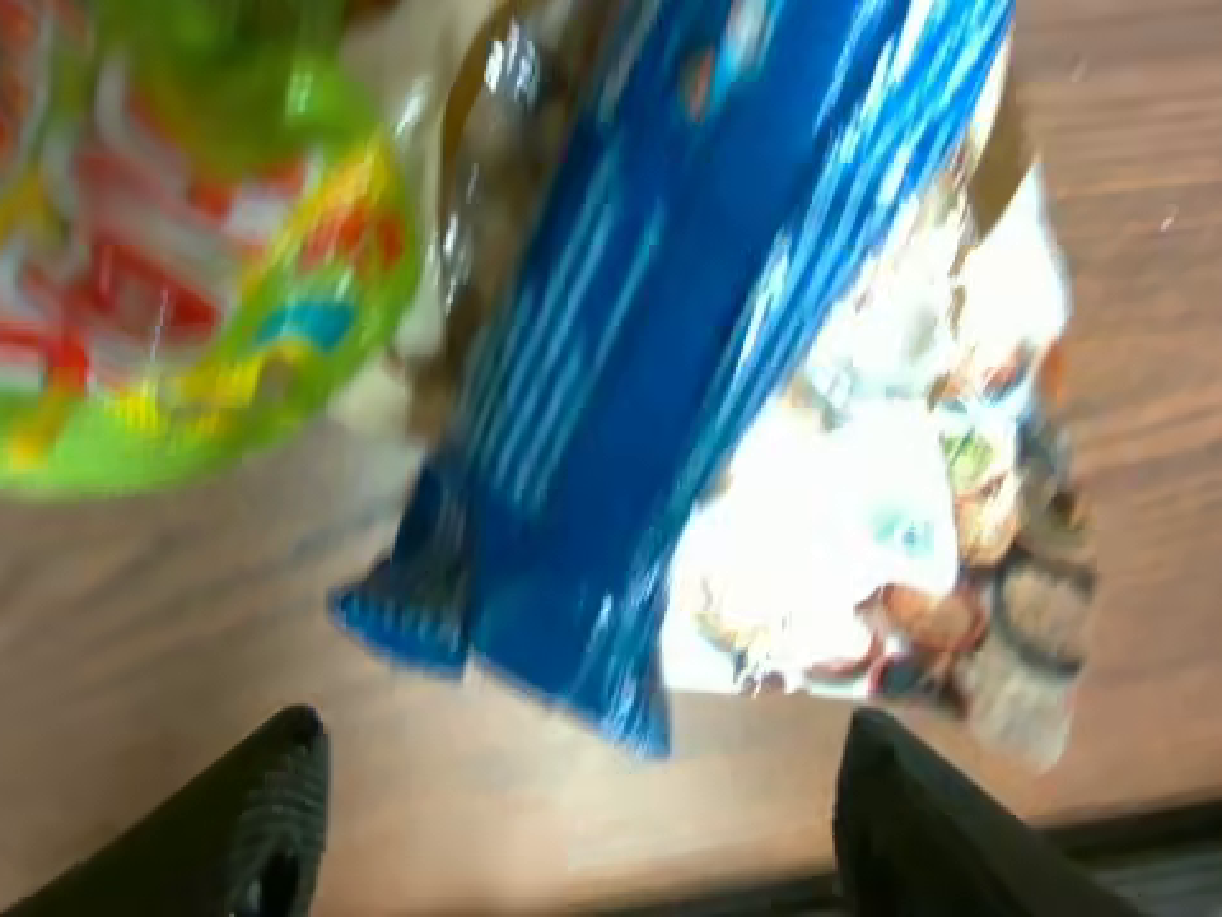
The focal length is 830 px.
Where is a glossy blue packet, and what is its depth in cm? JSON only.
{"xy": [775, 118], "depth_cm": 8.8}
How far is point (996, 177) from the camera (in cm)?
11.6
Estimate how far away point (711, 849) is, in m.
0.30
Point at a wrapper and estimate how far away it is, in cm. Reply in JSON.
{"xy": [90, 187], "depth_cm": 9.3}
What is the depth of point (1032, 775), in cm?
30.0
